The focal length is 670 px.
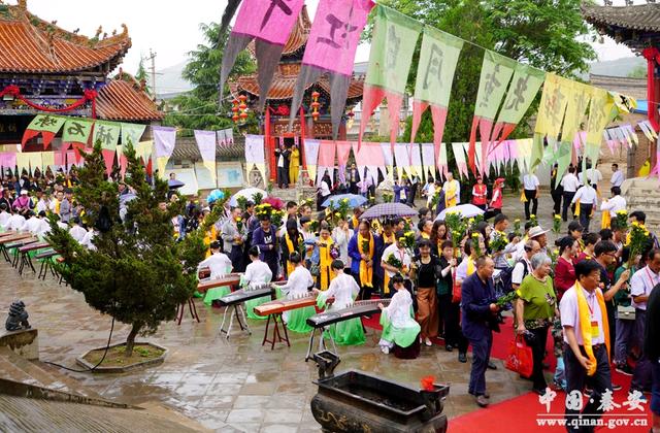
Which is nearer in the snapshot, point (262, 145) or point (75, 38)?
point (262, 145)

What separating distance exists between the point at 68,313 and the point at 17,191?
44.7 feet

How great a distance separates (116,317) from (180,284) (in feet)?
3.08

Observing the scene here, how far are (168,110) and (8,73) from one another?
68.3ft

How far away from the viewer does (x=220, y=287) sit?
12.3 m

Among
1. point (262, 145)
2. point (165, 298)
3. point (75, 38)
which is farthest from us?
point (75, 38)

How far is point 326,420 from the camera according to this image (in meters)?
5.93

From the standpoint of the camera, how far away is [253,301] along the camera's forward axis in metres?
11.5

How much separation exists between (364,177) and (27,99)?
1276cm

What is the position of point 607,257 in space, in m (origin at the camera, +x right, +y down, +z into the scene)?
(3.38, 0.50, 8.09)

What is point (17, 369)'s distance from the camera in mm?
7922

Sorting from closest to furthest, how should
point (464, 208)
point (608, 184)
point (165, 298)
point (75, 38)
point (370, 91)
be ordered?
point (370, 91)
point (165, 298)
point (464, 208)
point (75, 38)
point (608, 184)

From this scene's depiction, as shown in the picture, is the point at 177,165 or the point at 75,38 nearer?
the point at 75,38

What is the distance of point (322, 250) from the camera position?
11.5m

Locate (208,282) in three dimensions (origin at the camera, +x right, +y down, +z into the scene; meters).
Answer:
(-2.09, 1.15, 11.45)

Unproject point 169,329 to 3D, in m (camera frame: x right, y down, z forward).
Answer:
(-2.64, 1.86, 10.97)

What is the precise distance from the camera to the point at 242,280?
11078 millimetres

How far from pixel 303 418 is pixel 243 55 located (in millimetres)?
34385

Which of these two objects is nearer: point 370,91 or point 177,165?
point 370,91

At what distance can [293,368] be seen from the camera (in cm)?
884

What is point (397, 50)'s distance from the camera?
715 centimetres

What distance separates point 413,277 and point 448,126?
50.0 feet

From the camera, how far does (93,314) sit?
12.0m
